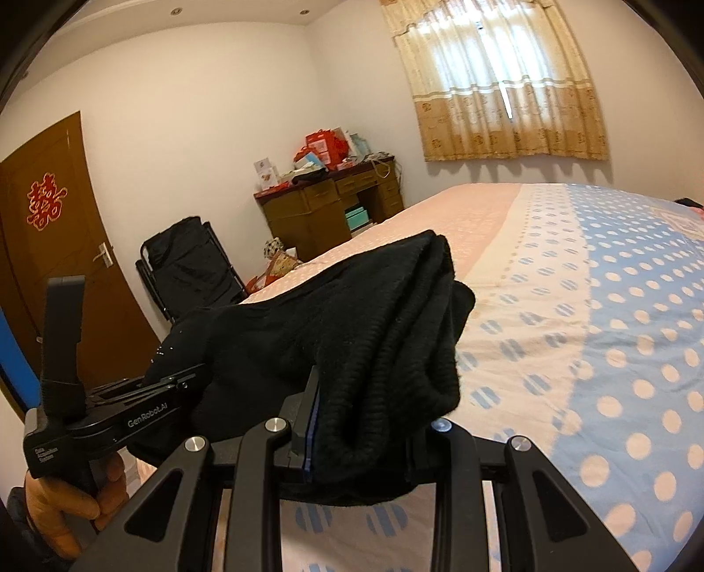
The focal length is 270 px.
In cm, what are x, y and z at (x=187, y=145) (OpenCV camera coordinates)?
(-122.5, -113.3, 145.8)

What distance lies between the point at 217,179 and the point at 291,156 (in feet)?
2.325

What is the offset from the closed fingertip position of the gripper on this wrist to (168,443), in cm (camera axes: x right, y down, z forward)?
(-13.4, 6.8, 1.0)

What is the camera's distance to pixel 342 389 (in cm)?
7.7

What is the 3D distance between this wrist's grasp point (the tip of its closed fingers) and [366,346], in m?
0.049

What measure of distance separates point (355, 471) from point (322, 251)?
1.837 meters

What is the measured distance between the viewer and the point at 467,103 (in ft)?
4.948

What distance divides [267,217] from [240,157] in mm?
560

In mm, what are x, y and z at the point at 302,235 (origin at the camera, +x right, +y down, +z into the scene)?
(-365, -454, 1861)

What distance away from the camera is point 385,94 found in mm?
1898

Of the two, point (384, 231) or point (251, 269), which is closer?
point (384, 231)

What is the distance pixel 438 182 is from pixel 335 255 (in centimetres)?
188.7

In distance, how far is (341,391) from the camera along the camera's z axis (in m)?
0.077

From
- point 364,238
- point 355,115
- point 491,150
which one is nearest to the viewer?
point 364,238

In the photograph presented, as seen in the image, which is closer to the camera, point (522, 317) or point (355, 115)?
point (522, 317)

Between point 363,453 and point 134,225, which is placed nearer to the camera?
point 363,453

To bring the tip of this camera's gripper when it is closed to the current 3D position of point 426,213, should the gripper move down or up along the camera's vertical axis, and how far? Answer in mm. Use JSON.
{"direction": "up", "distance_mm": 314}

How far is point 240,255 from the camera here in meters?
1.958

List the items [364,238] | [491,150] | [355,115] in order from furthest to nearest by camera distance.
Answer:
[355,115], [491,150], [364,238]

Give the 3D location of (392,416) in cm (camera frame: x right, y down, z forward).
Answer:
(1.1, 3.4, 7.2)

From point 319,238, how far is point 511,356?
168.9cm

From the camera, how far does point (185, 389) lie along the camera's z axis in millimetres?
175

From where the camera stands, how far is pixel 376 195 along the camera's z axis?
7.153 feet

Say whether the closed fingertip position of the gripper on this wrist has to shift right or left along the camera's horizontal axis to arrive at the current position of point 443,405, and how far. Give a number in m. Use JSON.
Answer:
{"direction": "right", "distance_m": 0.024}

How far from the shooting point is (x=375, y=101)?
78.81 inches

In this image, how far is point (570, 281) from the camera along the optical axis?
1.026 feet

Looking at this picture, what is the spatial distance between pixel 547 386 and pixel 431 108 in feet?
7.445
